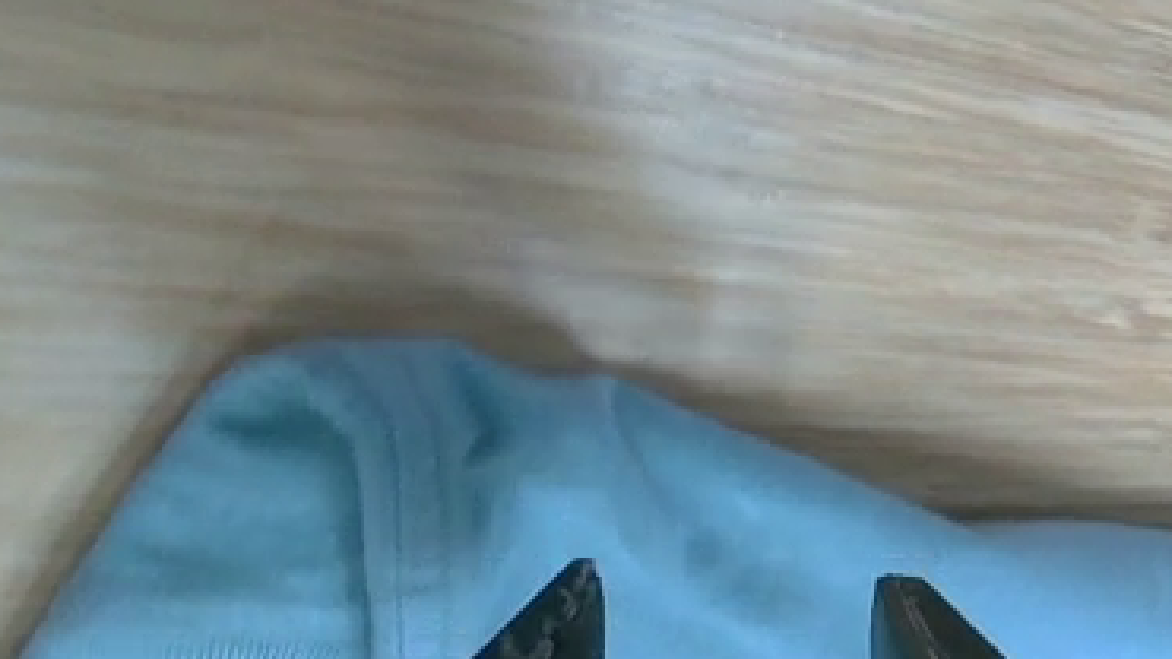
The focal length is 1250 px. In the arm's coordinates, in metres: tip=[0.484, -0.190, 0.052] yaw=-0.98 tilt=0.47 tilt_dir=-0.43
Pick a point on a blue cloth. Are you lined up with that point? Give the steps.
Blue cloth: at (350, 511)
Going straight down, the gripper lands at: (675, 476)
Gap right in the image ≈ -0.042 m
Gap up in the image ≈ 0.006 m, ignoring height (the point only appears below the landing spot because of the viewpoint)
Image right, in the arm's axes = (cos(yaw), sin(yaw)) = (cos(-0.98), sin(-0.98)) = (0.557, -0.830)
Image up, in the arm's axes = (-sin(yaw), cos(yaw)) = (0.830, 0.557)
Move = gap right * image right + gap up * image up = -0.042 * (0.557, -0.830) + 0.006 * (0.830, 0.557) = (-0.018, 0.038) m
Target = tip + move = (0.484, -0.190) + (-0.018, 0.038) = (0.466, -0.152) m
Length of the move = sqrt((-0.018)^2 + 0.038^2) = 0.042 m
Lined up (within 0.02 m)? 0.042 >= 0.02, so no
